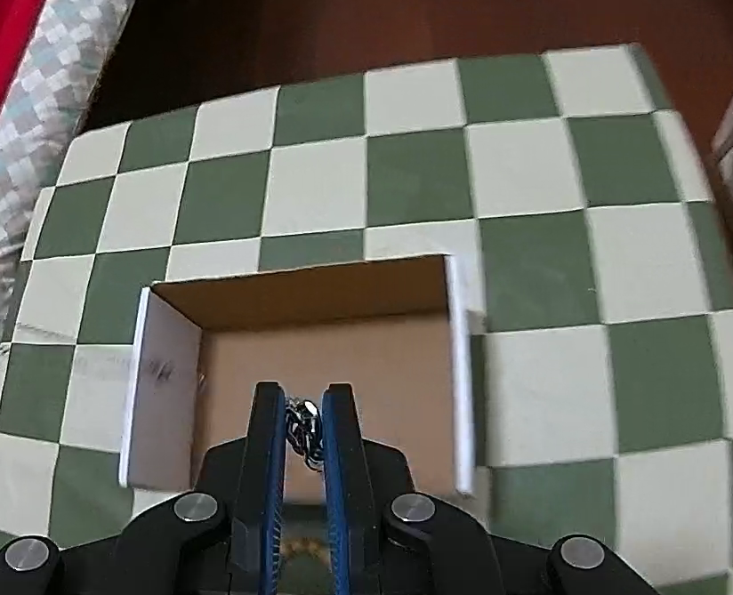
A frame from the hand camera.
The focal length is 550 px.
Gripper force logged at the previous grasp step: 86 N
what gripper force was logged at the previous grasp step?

The logged gripper force was 86 N.

Is the green-and-white checkered table at x=378, y=180 less than 80 centimetres from the camera? (Y/N)

Y

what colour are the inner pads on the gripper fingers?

Blue

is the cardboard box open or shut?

Open

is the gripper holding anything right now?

Yes, it's holding a small shiny silver metallic object between its fingertips.

Out of the point at x=6, y=373 and the point at x=556, y=316, which is closer in?

the point at x=556, y=316

How much distance separates the camera from the point at x=222, y=431? Round it.

33 centimetres

